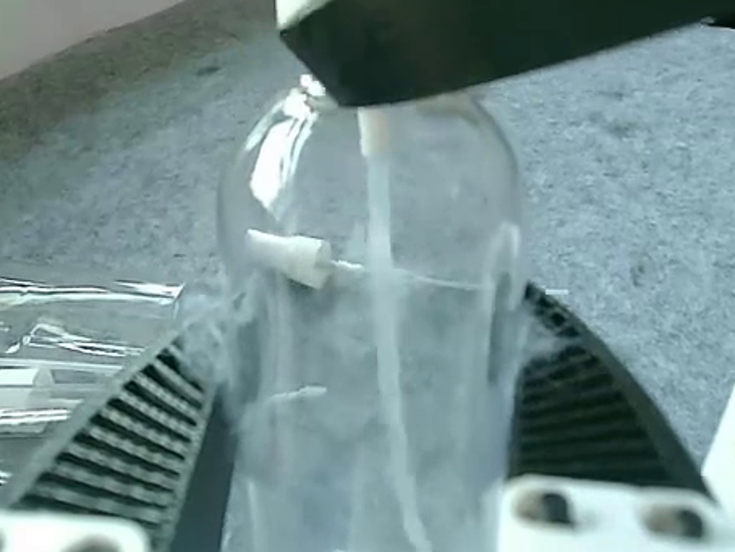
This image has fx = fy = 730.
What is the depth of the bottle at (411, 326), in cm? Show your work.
Physical span ≈ 4.2 cm
Opposite edges: (234, 333), (523, 322)
Span in the image = sqrt((523 - 234)^2 + (333 - 322)^2) = 289 px
Depth = focal length * physical span / span in the image = 730 * 4.2 / 289 = 10.6 cm
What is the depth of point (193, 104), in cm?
48.7
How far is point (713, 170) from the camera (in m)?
0.38
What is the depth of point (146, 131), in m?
0.46
